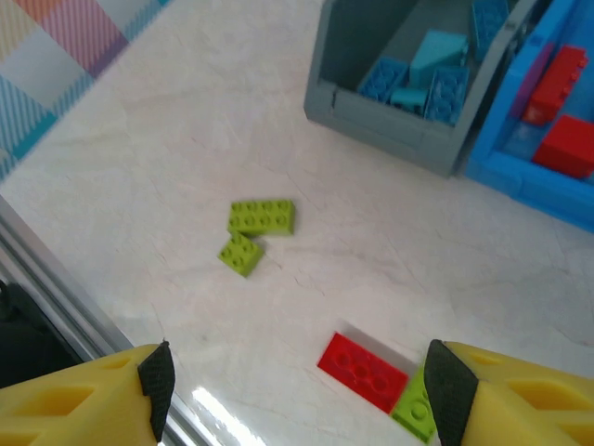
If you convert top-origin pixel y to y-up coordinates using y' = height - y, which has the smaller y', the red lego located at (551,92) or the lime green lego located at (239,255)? the lime green lego
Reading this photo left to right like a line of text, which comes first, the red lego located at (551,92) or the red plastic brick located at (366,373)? the red plastic brick
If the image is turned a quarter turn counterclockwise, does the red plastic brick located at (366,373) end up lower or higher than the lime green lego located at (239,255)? higher
